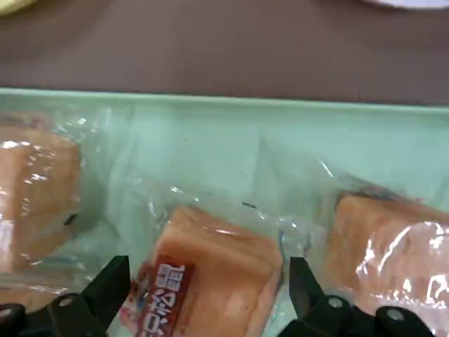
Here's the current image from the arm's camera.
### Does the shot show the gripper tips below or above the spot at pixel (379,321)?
above

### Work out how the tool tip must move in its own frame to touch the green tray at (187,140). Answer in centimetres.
left: 1.7 / up: 6.8 / forward: 2.7

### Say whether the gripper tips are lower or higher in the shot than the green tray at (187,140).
lower

